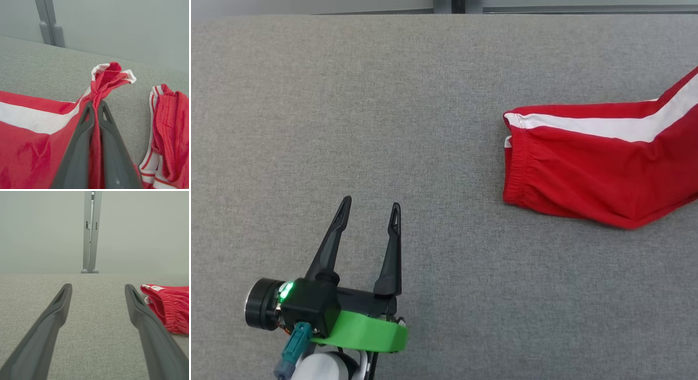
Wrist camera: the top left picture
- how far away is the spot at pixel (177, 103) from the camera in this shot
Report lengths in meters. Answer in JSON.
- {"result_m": 0.209}
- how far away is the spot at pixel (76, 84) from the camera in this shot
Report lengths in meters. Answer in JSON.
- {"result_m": 0.259}
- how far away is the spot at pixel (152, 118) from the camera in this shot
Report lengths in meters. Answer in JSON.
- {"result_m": 0.237}
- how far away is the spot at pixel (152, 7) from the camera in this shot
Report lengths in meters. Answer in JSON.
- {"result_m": 0.454}
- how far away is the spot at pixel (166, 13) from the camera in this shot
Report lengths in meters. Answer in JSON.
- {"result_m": 0.464}
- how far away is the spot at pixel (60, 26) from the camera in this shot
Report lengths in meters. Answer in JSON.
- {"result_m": 0.582}
